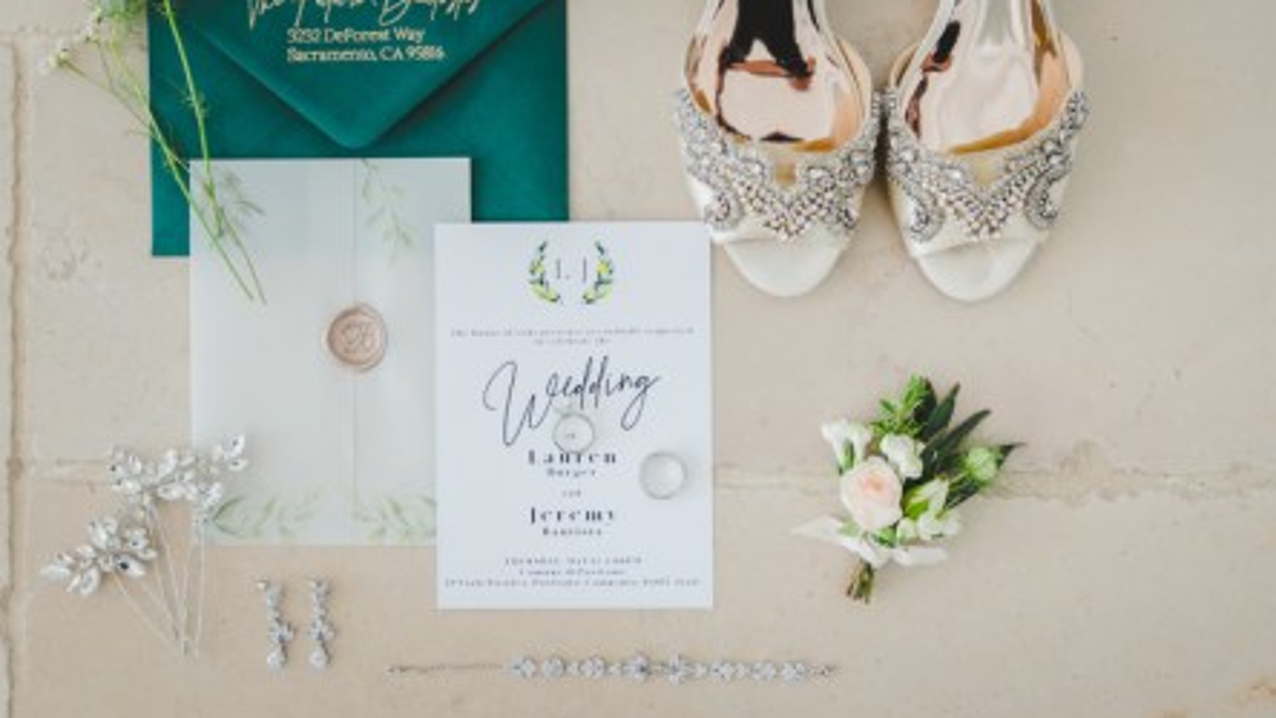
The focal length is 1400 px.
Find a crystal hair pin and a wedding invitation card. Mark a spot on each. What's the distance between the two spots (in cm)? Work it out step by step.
Crystal hair pin: at (150, 538), depth ≈ 61.8 cm
Wedding invitation card: at (573, 417), depth ≈ 61.5 cm
Difference in the image plane ≈ 19.4 cm
Depth difference = 61.8 - 61.5 = 0.3 cm
Total distance = √(difference in the image plane² + depth difference²) = √(19.4² + 0.3²) = 19.4 cm
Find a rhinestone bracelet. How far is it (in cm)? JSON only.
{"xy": [636, 667], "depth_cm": 61.0}
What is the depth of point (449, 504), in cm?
61.7
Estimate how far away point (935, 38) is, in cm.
59.7
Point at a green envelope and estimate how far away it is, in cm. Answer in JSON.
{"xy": [369, 73], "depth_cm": 61.2}
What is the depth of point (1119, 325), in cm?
61.4
